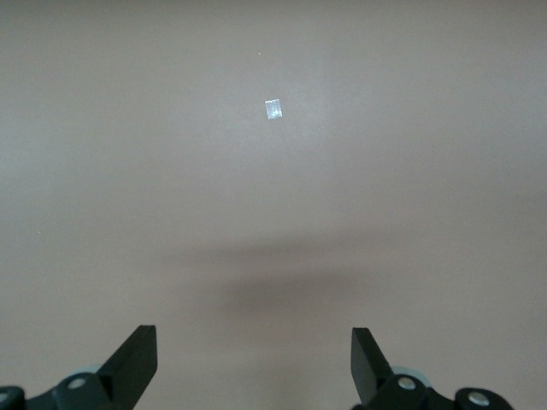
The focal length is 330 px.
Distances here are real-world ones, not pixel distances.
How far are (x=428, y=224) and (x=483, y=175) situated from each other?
12.2 centimetres

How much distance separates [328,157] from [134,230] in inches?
14.39

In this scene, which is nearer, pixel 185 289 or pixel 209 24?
pixel 209 24

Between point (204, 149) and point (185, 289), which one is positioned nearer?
point (204, 149)

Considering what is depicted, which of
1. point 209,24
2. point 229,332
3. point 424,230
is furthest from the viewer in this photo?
point 229,332

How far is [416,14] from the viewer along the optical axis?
52.4 cm

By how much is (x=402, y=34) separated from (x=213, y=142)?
35.4 centimetres

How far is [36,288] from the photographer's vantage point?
2.009 ft

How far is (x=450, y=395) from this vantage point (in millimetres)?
622

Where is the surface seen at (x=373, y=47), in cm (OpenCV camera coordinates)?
(15.7, -26.2, 53.4)

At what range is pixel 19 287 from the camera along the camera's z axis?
613 millimetres

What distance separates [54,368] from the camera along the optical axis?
63.6 cm

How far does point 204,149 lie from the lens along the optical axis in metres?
0.56

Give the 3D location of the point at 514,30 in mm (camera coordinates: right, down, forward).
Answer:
(381, -285, 525)

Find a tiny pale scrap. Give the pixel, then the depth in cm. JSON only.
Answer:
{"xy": [273, 110], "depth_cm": 55.3}

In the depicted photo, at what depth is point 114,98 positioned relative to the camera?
55.6 cm

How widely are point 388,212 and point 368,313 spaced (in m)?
0.19

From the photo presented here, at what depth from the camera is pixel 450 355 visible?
61.3cm
